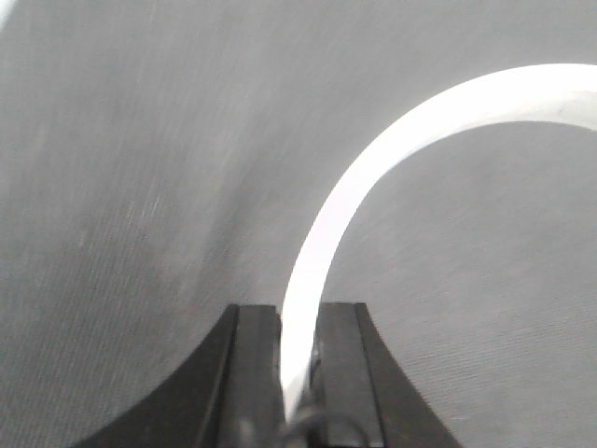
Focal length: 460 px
Is pixel x=158, y=233 more distant from the camera than 40 cm? Nope
How far apart are pixel x=87, y=143 and pixel x=556, y=74 in real space, point to point? 22.9 cm
dist pixel x=516, y=311 to pixel x=158, y=233? 18.7 cm
From where this photo was taken, how far away is pixel x=111, y=396? 20.6 cm
Given 20 cm, is pixel x=556, y=74 nearer the camera than that? Yep
Which is nearer to the camera, would you say: pixel x=575, y=27 or pixel x=516, y=311? Pixel x=516, y=311
Please report the distance between the lens and pixel x=87, y=143. 25.8 cm
